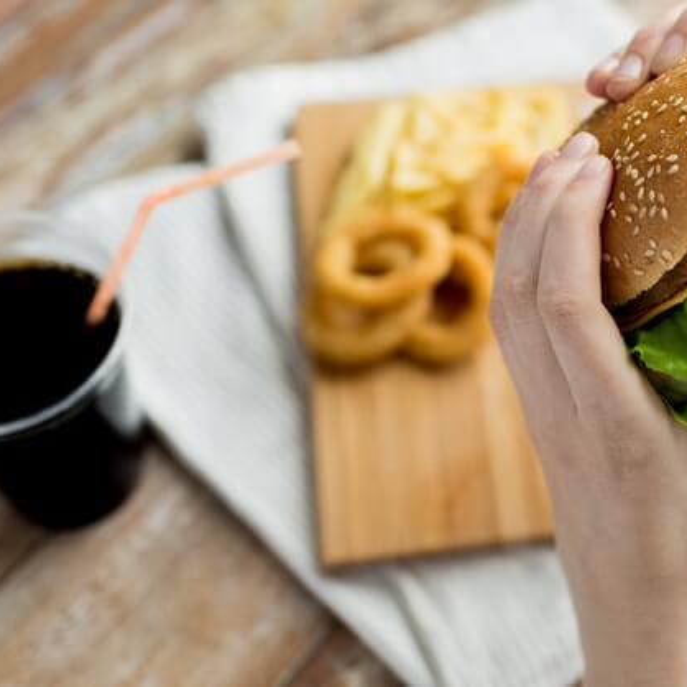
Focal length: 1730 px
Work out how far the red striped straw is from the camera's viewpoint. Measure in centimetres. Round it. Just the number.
61
